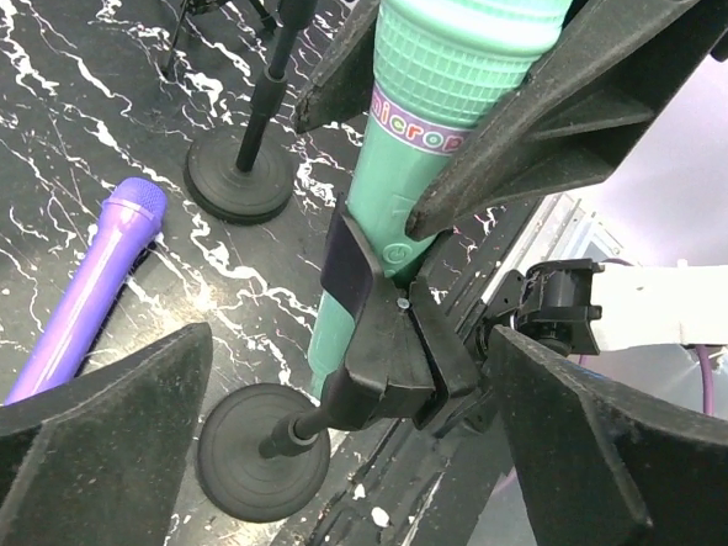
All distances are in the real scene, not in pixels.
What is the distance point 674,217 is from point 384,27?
2.179ft

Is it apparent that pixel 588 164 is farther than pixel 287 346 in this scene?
No

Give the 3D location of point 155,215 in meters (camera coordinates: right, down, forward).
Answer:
(-0.175, -0.049, 0.403)

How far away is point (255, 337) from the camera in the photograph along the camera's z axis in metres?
0.439

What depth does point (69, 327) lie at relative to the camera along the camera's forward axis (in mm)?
351

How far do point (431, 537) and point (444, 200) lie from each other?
411 mm

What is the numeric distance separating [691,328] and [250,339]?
36.3 cm

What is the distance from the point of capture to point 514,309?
20.41 inches

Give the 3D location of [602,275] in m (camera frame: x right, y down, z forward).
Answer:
(0.207, 0.002, 0.419)

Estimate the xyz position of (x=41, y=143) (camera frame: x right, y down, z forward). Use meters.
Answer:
(-0.289, -0.116, 0.423)

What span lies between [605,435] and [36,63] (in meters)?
0.557

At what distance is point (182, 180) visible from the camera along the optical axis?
1.530 feet

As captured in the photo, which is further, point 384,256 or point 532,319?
point 532,319

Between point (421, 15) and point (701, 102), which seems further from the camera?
point (701, 102)

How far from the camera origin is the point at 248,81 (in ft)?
1.779

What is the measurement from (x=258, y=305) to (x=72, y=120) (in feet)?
0.804

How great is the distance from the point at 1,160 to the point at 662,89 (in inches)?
18.87

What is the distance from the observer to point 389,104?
123 millimetres

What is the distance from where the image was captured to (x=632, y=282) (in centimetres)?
40.1

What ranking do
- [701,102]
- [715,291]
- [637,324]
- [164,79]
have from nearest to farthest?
1. [715,291]
2. [637,324]
3. [164,79]
4. [701,102]

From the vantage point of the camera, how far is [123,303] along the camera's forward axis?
403 mm

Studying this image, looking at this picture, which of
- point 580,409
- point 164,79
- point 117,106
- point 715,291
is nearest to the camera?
point 580,409

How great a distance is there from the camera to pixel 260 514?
384 millimetres
